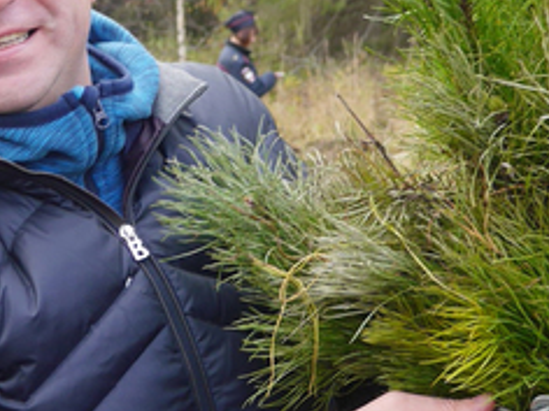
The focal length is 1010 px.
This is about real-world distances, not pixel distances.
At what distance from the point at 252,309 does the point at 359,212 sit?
0.29 m

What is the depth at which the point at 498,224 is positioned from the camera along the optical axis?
1204mm

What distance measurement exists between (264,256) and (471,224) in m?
0.33

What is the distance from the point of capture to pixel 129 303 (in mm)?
1478

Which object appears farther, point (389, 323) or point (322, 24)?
point (322, 24)

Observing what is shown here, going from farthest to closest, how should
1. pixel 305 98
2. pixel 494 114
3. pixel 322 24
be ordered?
pixel 322 24
pixel 305 98
pixel 494 114

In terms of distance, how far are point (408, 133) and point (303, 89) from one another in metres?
11.7

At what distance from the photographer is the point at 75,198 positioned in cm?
151

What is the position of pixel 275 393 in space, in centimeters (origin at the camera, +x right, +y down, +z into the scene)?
(0, 29, 155)

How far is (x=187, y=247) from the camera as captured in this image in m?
1.55

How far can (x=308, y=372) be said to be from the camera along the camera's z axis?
141 cm

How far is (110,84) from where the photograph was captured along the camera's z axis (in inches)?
64.2

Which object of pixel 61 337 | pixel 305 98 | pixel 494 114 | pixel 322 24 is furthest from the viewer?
pixel 322 24

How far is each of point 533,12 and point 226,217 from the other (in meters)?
0.52

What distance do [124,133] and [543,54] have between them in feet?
2.39

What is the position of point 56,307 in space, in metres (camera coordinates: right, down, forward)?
(-0.31, 0.14, 1.43)

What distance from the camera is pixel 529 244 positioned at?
1172mm

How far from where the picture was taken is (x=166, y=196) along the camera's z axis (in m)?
1.59

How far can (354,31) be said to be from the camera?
14.3 meters

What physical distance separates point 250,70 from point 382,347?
8.99 m

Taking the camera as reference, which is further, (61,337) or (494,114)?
(61,337)

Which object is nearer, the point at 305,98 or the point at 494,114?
the point at 494,114

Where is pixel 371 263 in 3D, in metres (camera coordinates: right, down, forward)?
(0.12, 0.07, 1.26)
